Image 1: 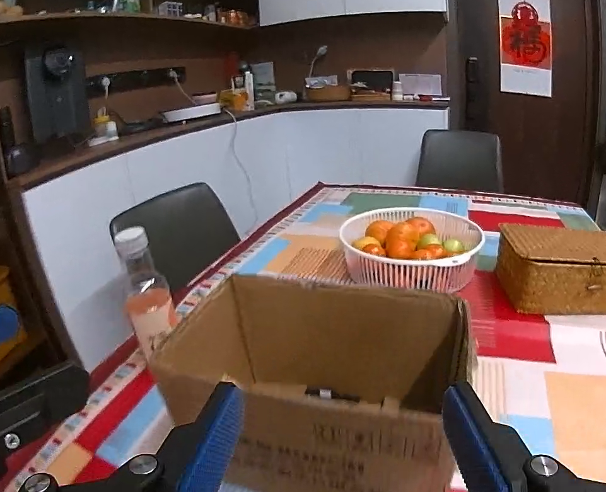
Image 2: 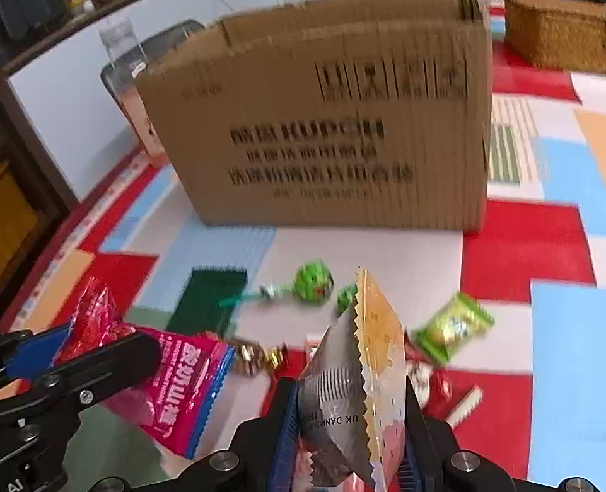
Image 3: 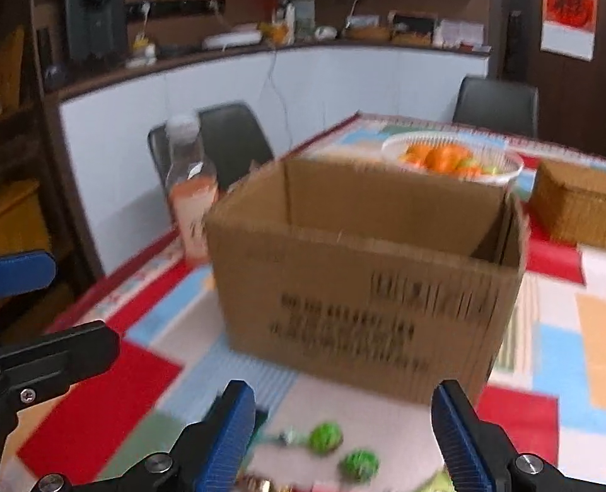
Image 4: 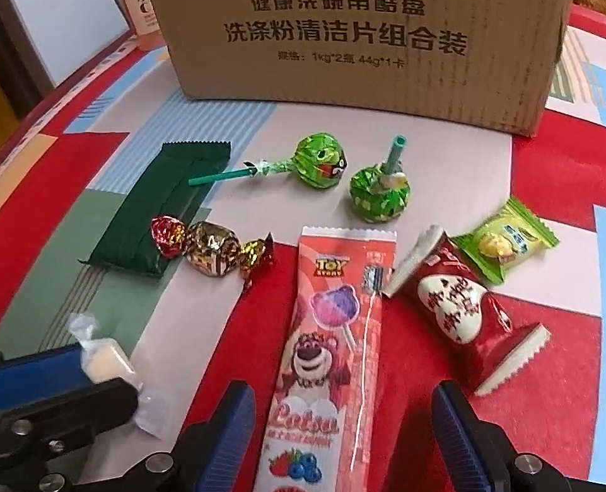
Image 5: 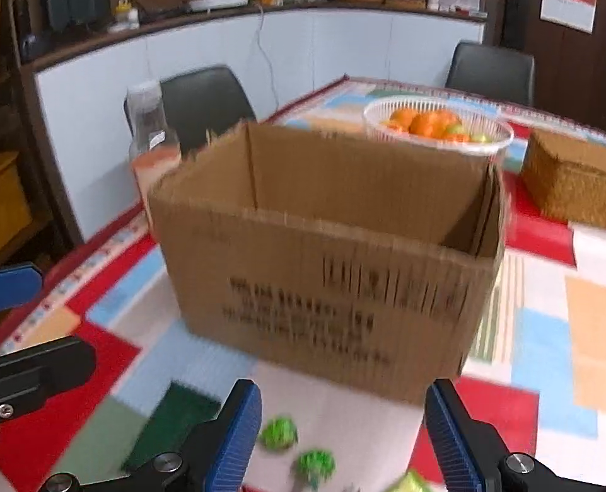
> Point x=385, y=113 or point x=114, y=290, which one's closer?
I'd say point x=114, y=290.
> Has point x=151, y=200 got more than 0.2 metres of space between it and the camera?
Yep
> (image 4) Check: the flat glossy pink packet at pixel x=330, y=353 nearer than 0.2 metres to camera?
Yep
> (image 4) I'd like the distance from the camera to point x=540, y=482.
0.058 metres from the camera.
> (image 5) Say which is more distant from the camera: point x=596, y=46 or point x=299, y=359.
It's point x=596, y=46.
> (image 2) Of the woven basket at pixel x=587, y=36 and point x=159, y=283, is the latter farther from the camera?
Nope
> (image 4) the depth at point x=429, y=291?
The depth is 0.129 metres.
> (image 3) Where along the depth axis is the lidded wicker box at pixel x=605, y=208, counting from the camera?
The depth is 0.461 metres.
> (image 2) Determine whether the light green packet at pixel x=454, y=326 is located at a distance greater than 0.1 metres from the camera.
Yep
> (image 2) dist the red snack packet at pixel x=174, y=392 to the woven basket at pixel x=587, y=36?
Approximately 0.626 metres.
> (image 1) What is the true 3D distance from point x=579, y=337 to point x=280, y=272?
My estimate is 0.526 metres.
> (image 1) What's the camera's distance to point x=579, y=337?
About 0.444 metres.
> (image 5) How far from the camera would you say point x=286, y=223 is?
Looks like 0.214 metres.
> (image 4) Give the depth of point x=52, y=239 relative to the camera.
0.210 metres, roughly.
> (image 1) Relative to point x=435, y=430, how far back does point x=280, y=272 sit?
I'd say 0.532 metres.
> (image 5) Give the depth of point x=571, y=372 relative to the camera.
I'd estimate 0.280 metres.
